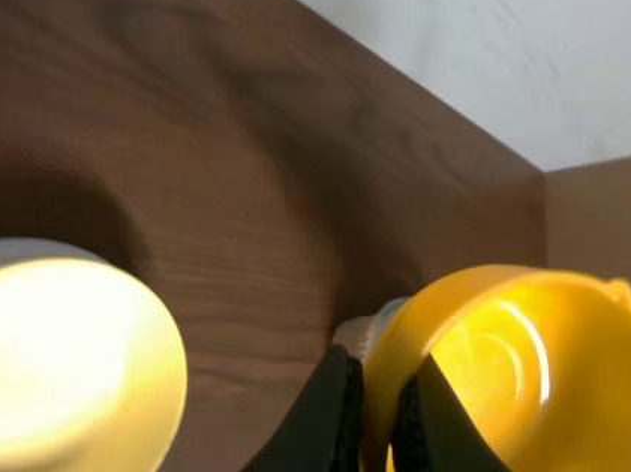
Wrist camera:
- Find: distance between gripper tips and the yellow scoop at (538, 336). Roughly is fine.
- 6 centimeters
